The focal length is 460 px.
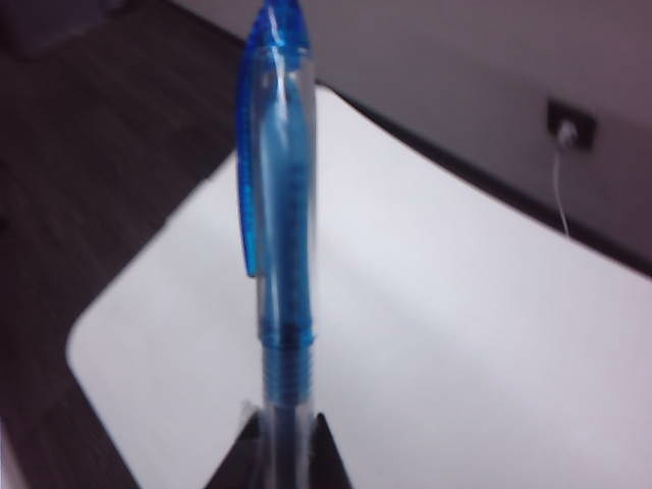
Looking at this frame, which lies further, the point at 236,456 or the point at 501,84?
the point at 501,84

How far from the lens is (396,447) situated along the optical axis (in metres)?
0.393

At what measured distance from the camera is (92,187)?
167.5 cm

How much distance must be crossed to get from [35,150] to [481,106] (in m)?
1.806

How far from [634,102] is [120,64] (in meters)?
1.982

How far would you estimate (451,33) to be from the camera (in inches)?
34.69

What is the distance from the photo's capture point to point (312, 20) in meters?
1.290

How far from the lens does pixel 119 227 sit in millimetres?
1530

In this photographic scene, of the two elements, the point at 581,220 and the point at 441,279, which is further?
the point at 581,220

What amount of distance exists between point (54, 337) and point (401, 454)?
134.7 cm

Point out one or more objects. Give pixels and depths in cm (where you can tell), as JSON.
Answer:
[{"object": "dark wood-look floor", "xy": [70, 154], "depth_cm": 181.6}, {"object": "white cable", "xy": [557, 193]}]

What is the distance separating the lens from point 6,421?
1299mm

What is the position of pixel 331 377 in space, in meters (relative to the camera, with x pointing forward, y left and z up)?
(0.441, 0.000, -0.128)

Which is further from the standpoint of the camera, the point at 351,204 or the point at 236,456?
the point at 351,204

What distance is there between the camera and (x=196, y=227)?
0.585m

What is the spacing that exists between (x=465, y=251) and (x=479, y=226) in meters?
0.030

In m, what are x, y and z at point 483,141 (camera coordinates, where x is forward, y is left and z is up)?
(1.071, -0.349, 0.235)

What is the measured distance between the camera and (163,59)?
1.920m
